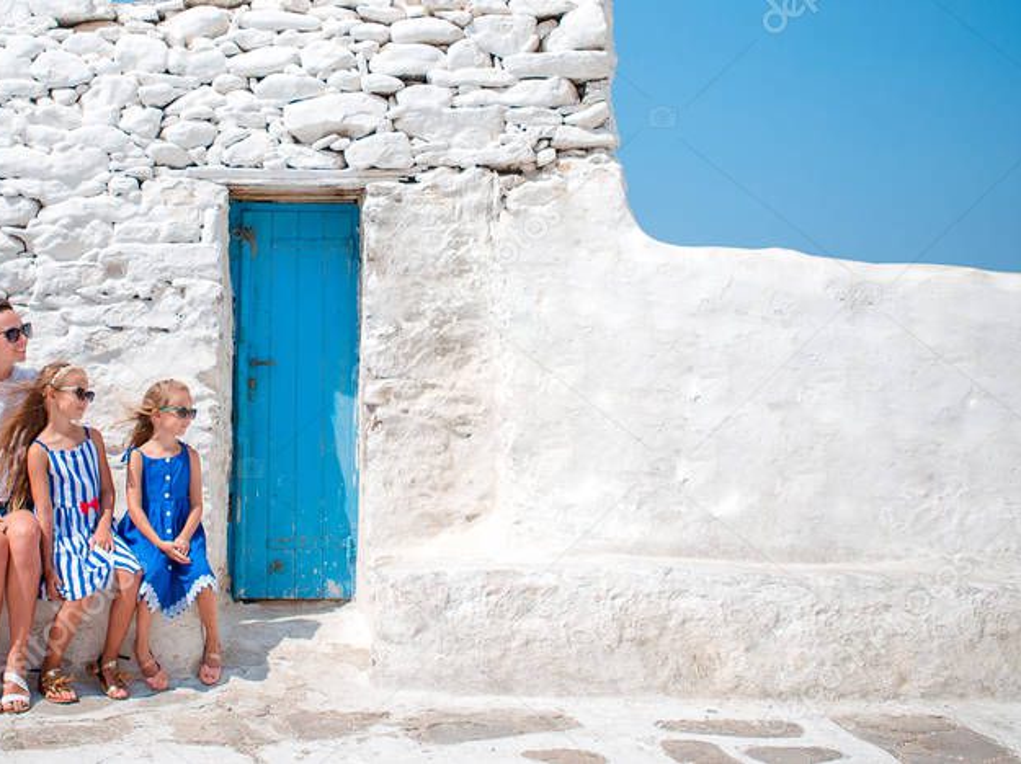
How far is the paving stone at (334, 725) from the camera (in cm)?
305.9
